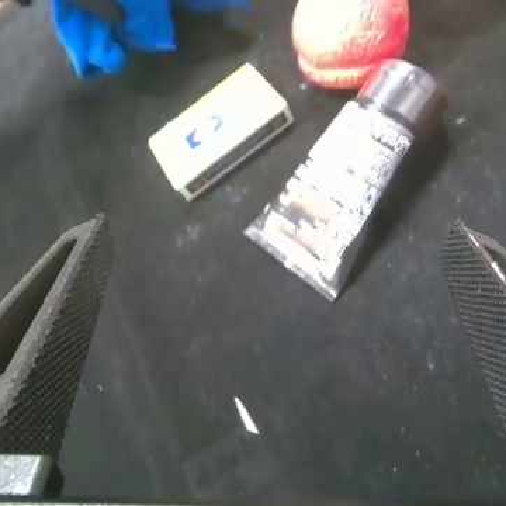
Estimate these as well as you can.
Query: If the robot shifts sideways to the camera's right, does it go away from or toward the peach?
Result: toward
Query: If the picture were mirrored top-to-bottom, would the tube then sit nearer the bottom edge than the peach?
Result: no
